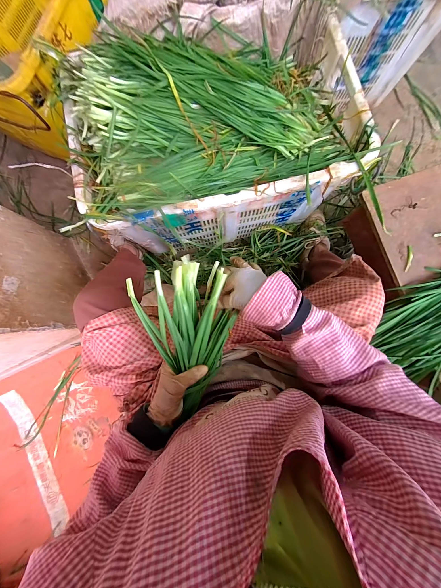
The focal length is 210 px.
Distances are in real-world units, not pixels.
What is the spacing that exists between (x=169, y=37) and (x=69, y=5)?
13.55 inches

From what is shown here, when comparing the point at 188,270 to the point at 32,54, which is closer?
the point at 188,270

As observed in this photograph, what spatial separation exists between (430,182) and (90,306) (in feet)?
2.803

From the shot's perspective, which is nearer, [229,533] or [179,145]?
[229,533]

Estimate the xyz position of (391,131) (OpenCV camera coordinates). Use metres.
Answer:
(0.679, -0.647, 0.835)

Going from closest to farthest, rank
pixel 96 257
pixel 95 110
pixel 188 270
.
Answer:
pixel 188 270 < pixel 95 110 < pixel 96 257

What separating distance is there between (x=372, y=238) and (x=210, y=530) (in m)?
0.681

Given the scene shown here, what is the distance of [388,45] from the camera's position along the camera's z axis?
625 millimetres

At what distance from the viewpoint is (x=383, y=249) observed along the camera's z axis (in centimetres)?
53.8

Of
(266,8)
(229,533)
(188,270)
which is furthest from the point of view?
(266,8)

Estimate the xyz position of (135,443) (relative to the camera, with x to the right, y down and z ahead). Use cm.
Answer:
(-12.3, 21.7, 30.5)

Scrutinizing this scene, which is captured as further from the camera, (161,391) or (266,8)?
(266,8)

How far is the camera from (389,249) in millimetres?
525

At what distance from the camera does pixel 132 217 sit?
1.460 feet

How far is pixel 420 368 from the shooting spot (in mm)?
512

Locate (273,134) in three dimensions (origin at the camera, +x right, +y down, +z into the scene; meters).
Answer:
(0.121, -0.367, 0.483)

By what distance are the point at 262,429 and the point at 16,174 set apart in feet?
4.207

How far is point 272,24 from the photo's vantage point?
532 mm

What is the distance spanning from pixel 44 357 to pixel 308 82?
1184 millimetres

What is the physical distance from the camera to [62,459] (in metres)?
0.764

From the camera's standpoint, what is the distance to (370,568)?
0.132m

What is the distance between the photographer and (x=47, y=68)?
22.40 inches

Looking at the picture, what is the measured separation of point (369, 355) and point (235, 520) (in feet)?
0.768
